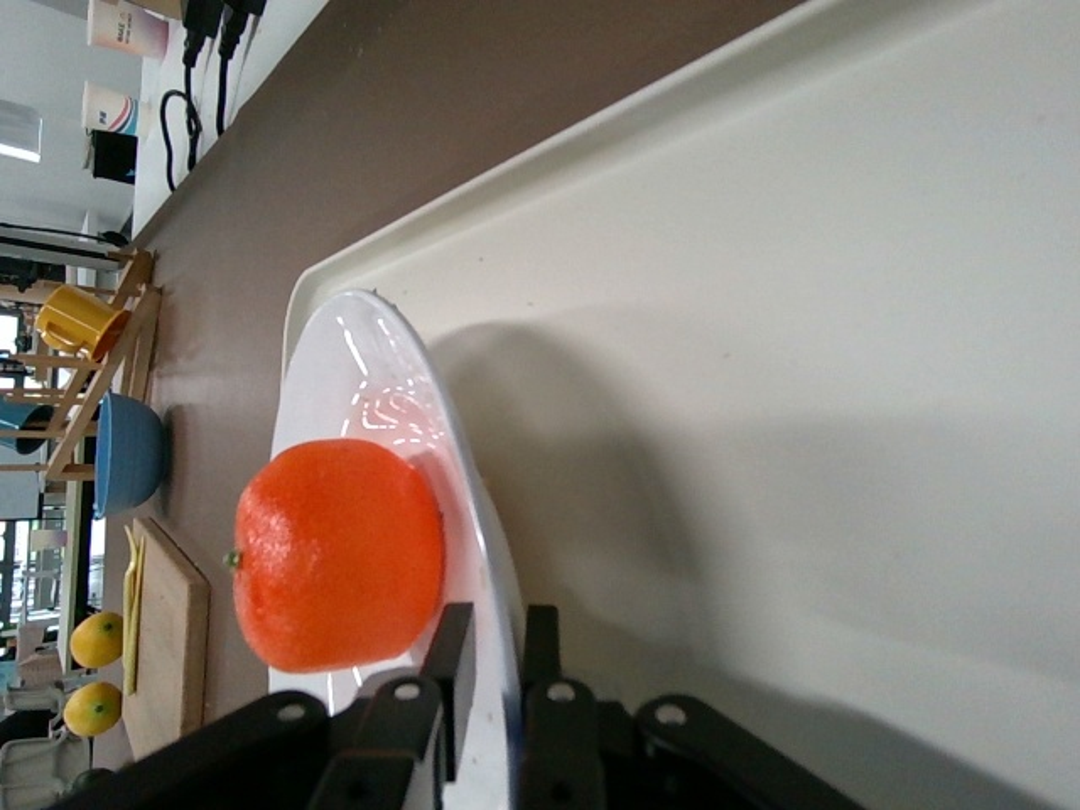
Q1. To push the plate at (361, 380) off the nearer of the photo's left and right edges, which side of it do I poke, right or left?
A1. right

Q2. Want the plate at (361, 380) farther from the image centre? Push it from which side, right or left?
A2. right

